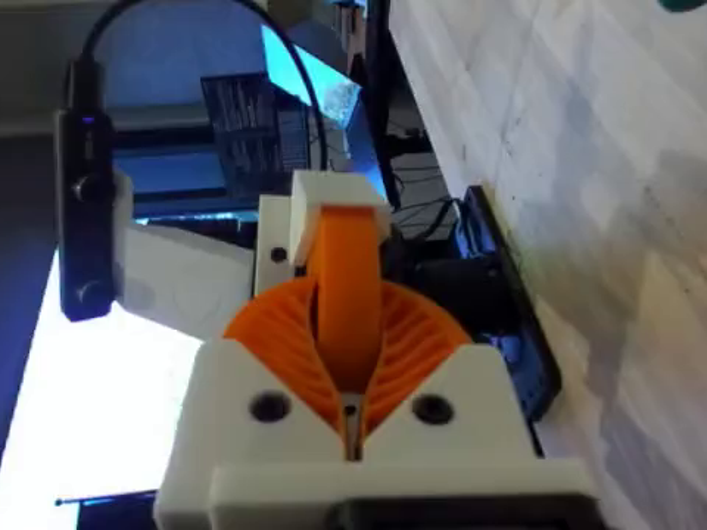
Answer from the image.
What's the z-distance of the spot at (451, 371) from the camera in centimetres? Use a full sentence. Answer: The spot at (451, 371) has a depth from the camera of 12.3 cm.
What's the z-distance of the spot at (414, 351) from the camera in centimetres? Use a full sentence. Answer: The spot at (414, 351) has a depth from the camera of 13.3 cm.
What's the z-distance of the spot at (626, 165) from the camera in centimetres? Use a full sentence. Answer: The spot at (626, 165) has a depth from the camera of 28.1 cm.
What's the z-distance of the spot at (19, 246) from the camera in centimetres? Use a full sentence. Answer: The spot at (19, 246) has a depth from the camera of 265.7 cm.
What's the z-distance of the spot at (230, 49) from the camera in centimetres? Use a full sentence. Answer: The spot at (230, 49) has a depth from the camera of 331.3 cm.
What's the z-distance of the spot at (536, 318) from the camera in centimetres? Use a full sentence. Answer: The spot at (536, 318) has a depth from the camera of 40.3 cm.
